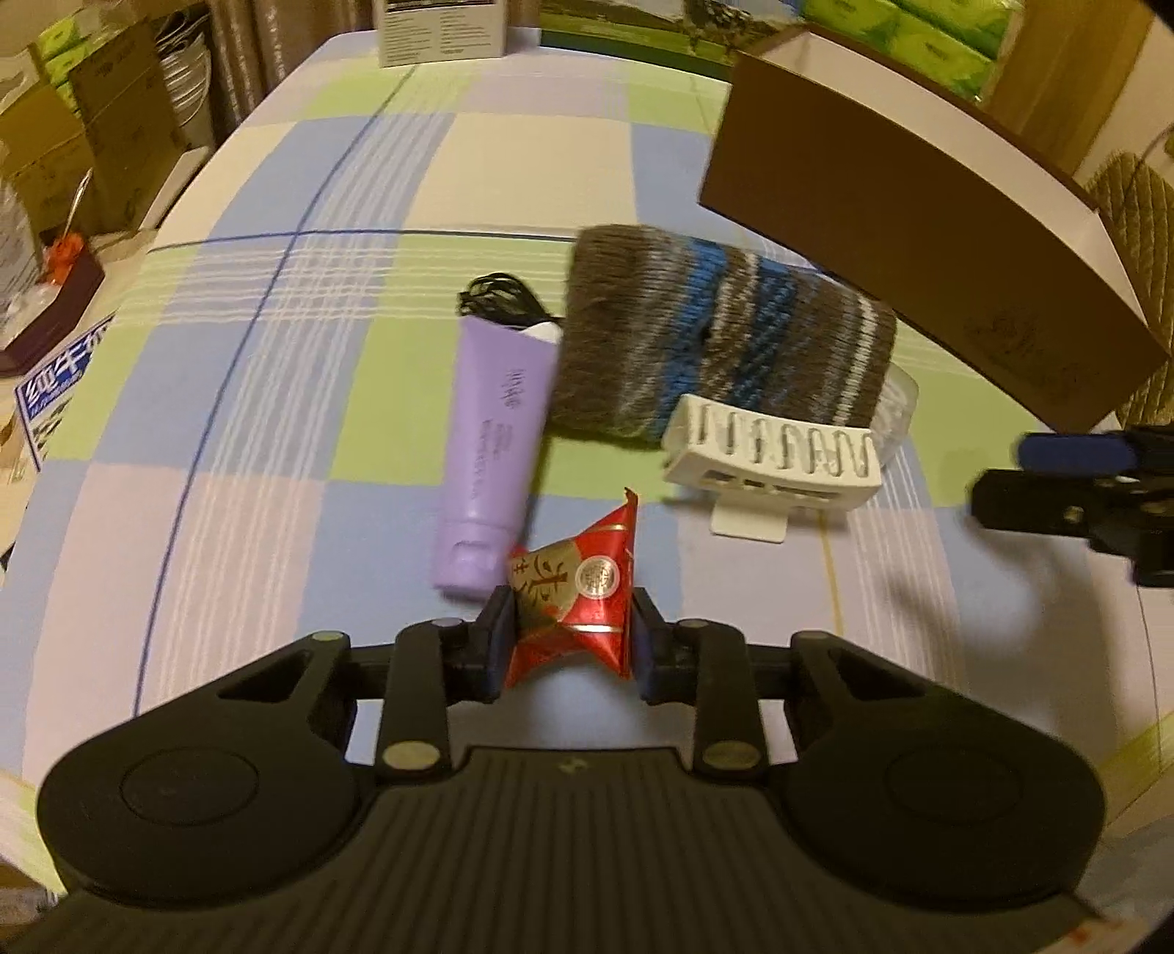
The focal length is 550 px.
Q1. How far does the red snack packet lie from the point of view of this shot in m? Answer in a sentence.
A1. The distance from the camera to the red snack packet is 0.142 m.

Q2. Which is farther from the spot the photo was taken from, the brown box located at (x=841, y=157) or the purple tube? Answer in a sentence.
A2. Between the purple tube and the brown box located at (x=841, y=157), the one that lies farther from the camera is the brown box.

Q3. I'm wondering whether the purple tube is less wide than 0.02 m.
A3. No

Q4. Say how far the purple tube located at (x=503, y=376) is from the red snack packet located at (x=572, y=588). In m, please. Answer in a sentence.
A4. A string stretched from the purple tube located at (x=503, y=376) to the red snack packet located at (x=572, y=588) would measure 0.101 m.

